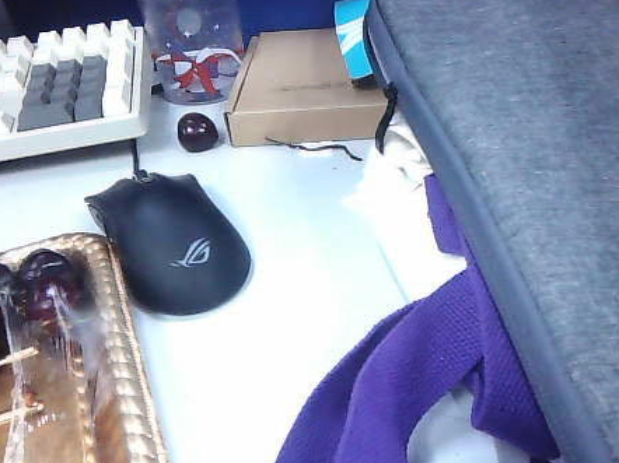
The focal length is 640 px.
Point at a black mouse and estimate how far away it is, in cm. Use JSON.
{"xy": [171, 239], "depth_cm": 31.7}
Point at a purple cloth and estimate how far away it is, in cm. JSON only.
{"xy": [360, 459], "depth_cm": 19.8}
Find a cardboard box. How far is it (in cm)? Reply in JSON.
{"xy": [303, 87], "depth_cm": 46.6}
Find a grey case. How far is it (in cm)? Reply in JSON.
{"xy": [555, 192], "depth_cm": 22.0}
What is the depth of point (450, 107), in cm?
25.9
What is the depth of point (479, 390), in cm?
24.0
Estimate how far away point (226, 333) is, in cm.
30.1
